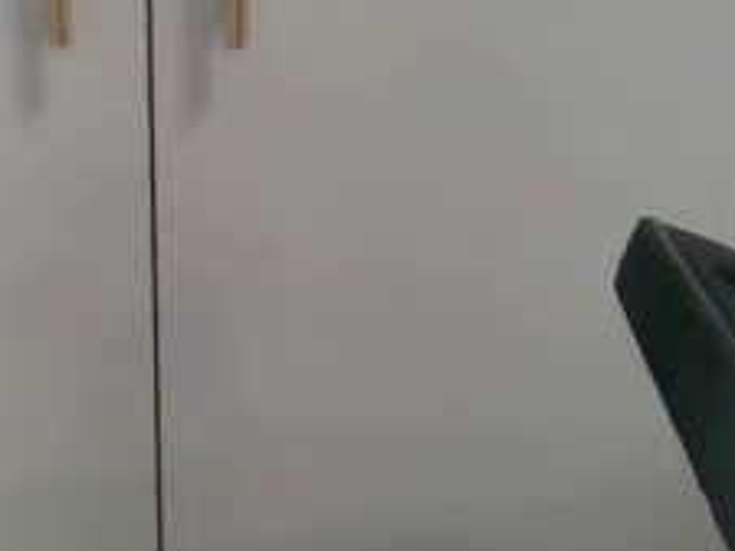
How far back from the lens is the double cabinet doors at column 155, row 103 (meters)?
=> approximately 0.496m
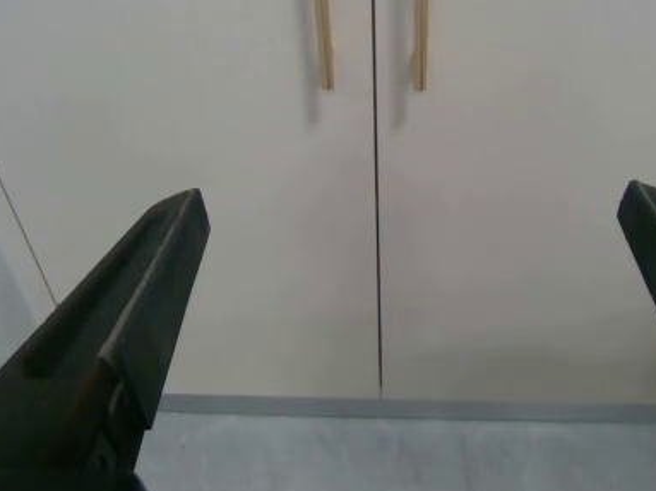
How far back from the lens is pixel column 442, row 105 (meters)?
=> approximately 0.481m
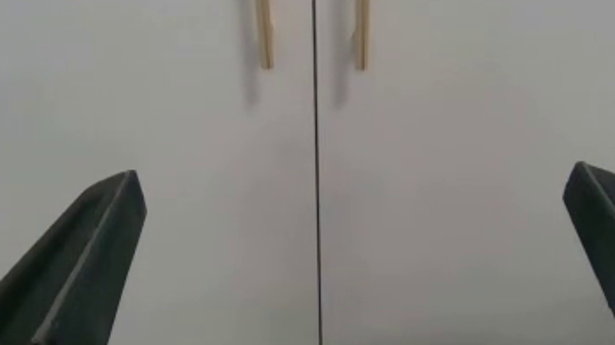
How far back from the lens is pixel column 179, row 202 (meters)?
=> approximately 0.572m
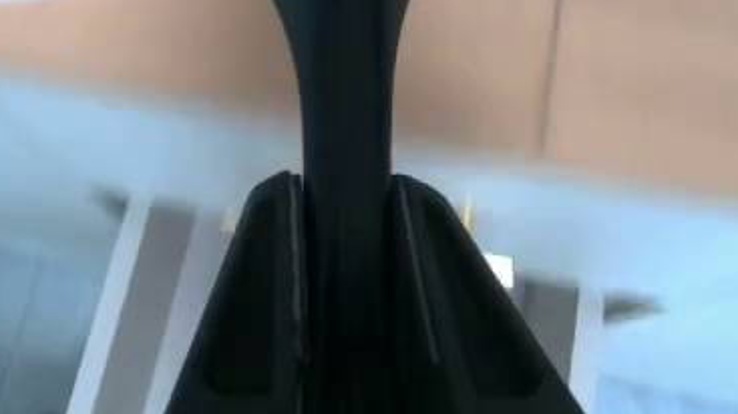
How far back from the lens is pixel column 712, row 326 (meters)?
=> approximately 0.406m
